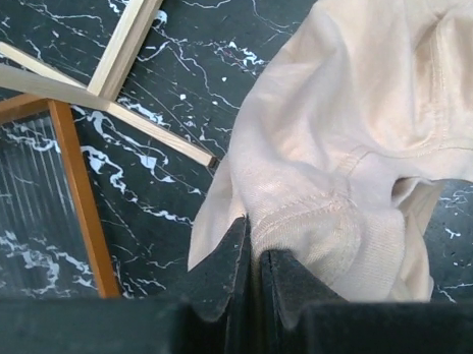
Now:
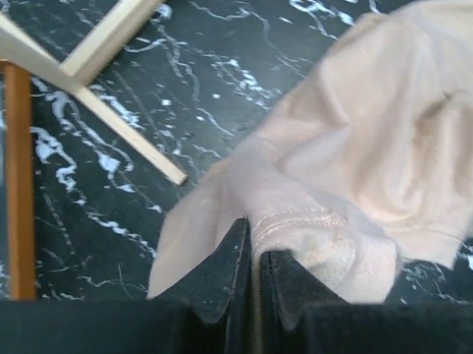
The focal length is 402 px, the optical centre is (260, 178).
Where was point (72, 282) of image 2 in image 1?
[144, 268]
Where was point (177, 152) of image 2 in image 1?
[202, 137]
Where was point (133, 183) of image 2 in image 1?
[172, 174]
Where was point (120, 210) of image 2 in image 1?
[167, 199]
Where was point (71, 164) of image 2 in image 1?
[119, 169]
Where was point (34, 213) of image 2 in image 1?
[99, 217]
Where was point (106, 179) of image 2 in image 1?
[150, 176]
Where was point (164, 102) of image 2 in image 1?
[181, 96]
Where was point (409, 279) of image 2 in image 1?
[448, 207]
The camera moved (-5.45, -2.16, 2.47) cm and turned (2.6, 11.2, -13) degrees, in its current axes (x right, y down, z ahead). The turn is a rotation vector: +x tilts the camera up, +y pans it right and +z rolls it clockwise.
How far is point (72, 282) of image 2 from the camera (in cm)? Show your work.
Same point in image 1: (144, 268)
Lens distortion: small
Without the rotation = (144, 268) rotated by (-2.6, -11.2, 13) degrees = (29, 255)
Shift in x = 29 - 72 = -43 px
Pixels from centre = 29 - 260 = -231 px
Depth = (focal length * move right - pixels from centre * move ahead) / shift = (402 * (-5.45) - (-231) * 2.47) / (-43) = (-2190.9 - (-570.57)) / (-43) = -1620.33 / (-43) = 37.7 cm
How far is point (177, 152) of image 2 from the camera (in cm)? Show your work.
Same point in image 1: (202, 137)
Lens distortion: small
Without the rotation = (202, 137) rotated by (-2.6, -11.2, 13) degrees = (129, 132)
Shift in x = 129 - 177 = -48 px
Pixels from centre = 129 - 260 = -131 px
Depth = (focal length * move right - pixels from centre * move ahead) / shift = (402 * (-5.45) - (-131) * 2.47) / (-48) = (-2190.9 - (-323.57)) / (-48) = -1867.33 / (-48) = 38.9 cm
